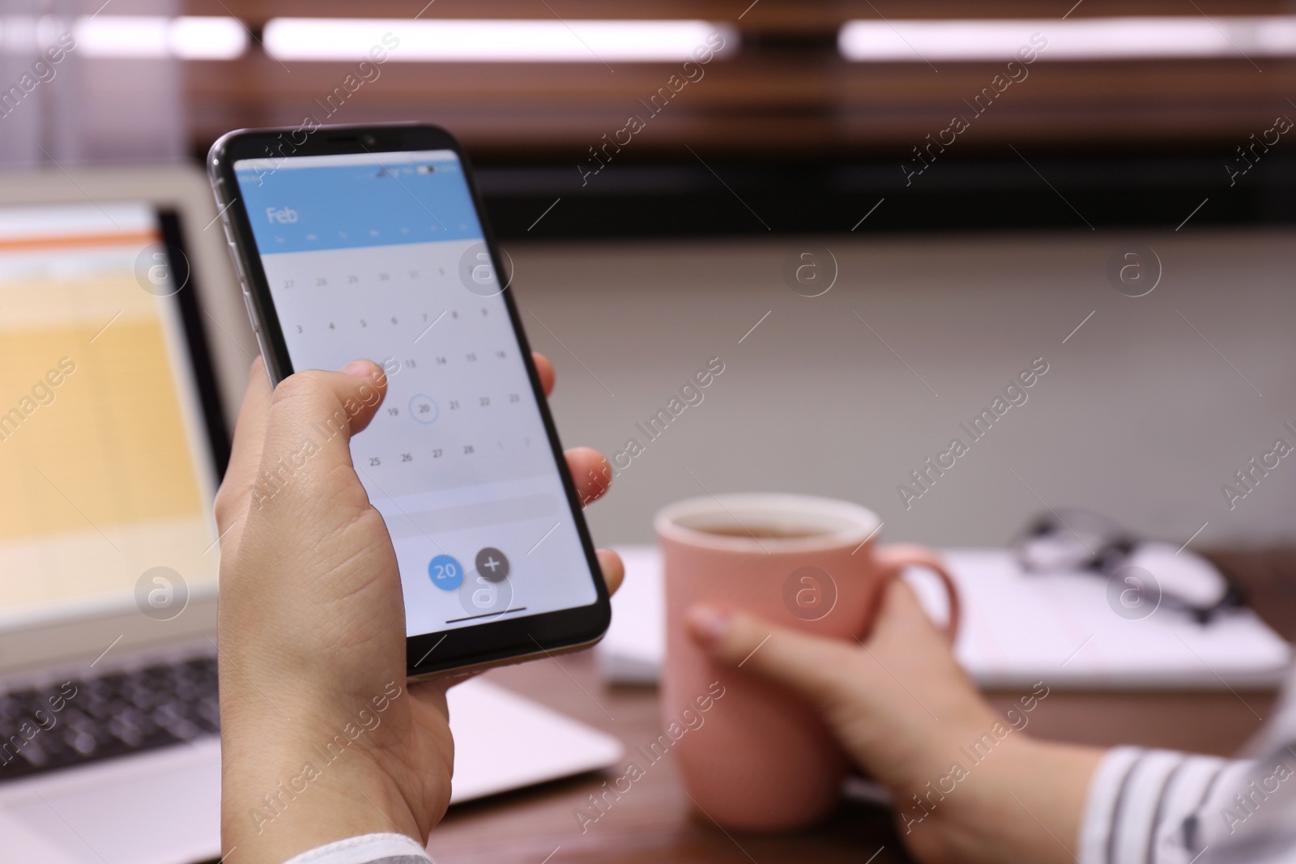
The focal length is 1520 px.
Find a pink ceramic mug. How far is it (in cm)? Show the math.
Pixel: (783, 589)
Edges: (739, 828), (790, 496)
Span in pixels = sqrt((790 - 739)**2 + (828 - 496)**2) = 336 px
Real span ~ 10.8 cm
Depth = focal length * real span / span in pixels = 1520 * 10.8 / 336 = 48.9 cm
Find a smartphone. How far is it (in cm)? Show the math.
Pixel: (445, 368)
Edges: (304, 131), (546, 652)
Span in pixels = sqrt((546 - 304)**2 + (652 - 131)**2) = 574 px
Real span ~ 17.4 cm
Depth = focal length * real span / span in pixels = 1520 * 17.4 / 574 = 46.1 cm
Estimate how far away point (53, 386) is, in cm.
55.2
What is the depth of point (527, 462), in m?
0.475
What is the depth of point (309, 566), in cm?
38.4
